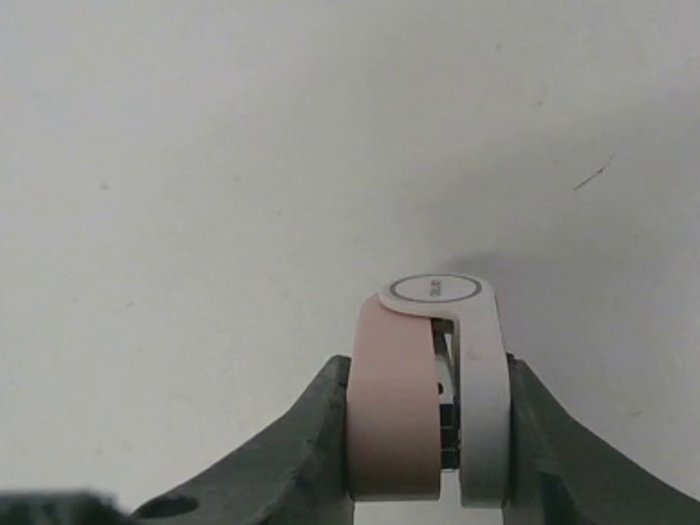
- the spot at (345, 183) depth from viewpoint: 8.5 inches
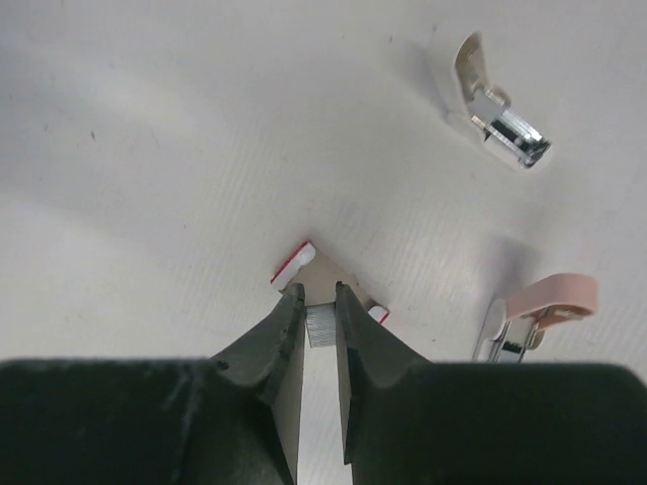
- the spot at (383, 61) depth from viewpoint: 9.6 inches
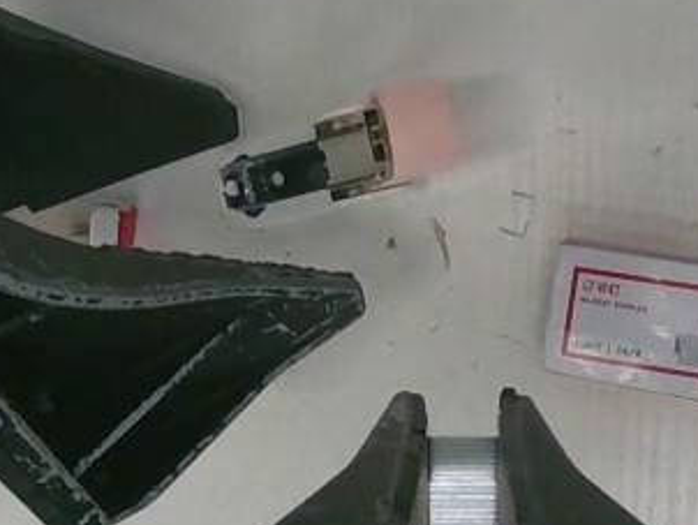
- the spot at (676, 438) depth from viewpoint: 10.2 inches
